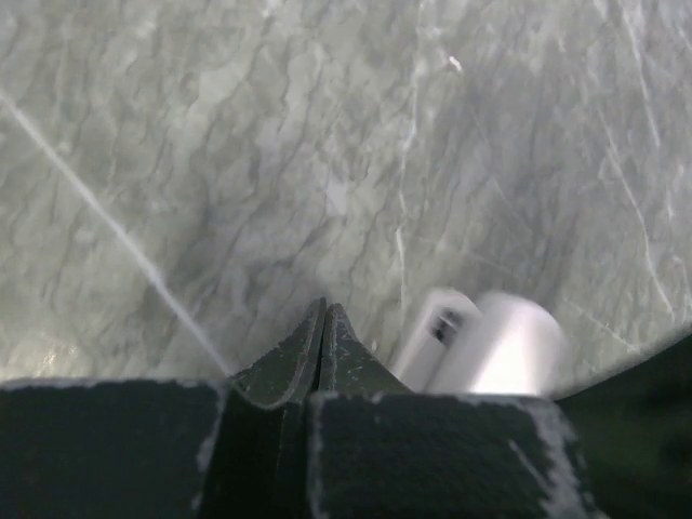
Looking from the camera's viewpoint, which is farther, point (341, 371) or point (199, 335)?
point (199, 335)

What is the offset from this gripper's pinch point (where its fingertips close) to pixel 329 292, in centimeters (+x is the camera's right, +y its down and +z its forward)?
(0.0, -0.7, 0.7)

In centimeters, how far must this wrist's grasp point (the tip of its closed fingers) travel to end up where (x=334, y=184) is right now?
4.8

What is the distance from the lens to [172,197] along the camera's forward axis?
0.444 ft

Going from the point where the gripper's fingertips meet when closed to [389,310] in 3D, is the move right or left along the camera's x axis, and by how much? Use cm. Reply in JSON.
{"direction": "right", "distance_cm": 2.4}

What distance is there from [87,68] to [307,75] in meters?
0.072

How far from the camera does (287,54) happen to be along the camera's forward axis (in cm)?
15.4

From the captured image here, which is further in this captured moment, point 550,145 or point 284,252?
point 550,145

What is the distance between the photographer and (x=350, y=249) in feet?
0.529

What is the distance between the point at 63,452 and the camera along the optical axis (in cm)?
3.1

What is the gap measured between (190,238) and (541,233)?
16.2 cm

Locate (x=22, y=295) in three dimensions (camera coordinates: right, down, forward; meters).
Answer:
(-0.090, 0.009, 0.117)

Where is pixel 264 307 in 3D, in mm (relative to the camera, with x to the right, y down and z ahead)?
(-28, 16, 146)

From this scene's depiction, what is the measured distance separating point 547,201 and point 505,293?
2.14 inches

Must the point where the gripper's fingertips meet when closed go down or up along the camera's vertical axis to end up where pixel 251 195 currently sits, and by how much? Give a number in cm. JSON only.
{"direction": "up", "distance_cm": 4.1}

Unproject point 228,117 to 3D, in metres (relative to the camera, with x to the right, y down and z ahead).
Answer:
(-0.040, -0.050, 0.144)

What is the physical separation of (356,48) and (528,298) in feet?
0.444

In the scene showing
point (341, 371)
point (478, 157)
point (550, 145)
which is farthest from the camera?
point (550, 145)

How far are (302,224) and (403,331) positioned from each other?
0.059m

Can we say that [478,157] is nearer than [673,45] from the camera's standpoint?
Yes

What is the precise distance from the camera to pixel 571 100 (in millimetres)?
222

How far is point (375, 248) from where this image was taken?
0.166 meters

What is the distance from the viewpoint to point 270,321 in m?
0.147

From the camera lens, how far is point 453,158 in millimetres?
185

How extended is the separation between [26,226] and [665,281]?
1.021ft

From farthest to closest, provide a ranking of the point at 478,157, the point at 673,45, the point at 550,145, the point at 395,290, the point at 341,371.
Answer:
the point at 673,45 → the point at 550,145 → the point at 478,157 → the point at 395,290 → the point at 341,371

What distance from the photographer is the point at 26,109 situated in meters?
0.120
